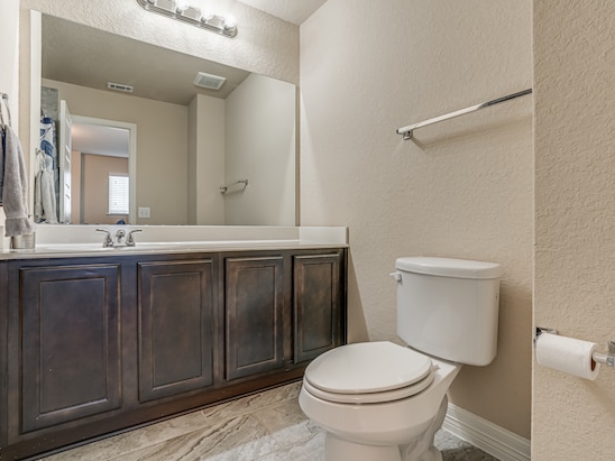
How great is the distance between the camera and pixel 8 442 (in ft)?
3.91

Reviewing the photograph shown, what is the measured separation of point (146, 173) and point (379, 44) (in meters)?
1.51

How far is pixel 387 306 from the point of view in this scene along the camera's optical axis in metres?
1.78

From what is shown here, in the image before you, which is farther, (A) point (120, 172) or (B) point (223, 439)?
(A) point (120, 172)

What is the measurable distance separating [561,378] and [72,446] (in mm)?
1687

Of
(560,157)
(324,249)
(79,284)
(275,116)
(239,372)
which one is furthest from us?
(275,116)

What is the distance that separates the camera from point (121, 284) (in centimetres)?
139

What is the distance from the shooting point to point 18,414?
47.5 inches

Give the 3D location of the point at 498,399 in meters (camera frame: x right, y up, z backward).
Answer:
(0.73, -0.65, -1.28)

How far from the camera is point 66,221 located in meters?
1.75

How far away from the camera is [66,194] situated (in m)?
1.76

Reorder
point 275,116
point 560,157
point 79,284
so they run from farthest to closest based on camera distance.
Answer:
point 275,116, point 79,284, point 560,157

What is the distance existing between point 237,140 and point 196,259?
105 cm

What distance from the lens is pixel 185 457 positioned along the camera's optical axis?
1.29 m

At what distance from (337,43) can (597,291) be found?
2.00 meters

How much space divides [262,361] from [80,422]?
2.55 feet

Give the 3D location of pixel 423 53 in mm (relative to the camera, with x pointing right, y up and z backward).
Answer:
(541, 825, -1561)

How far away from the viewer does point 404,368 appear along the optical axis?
3.52ft

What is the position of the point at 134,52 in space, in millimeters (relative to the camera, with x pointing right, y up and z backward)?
(-1000, 1029, -1944)

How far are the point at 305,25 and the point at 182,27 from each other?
859 mm

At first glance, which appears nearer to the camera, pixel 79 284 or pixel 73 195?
pixel 79 284

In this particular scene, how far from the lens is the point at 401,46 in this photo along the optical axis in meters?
1.67

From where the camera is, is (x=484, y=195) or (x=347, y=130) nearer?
(x=484, y=195)
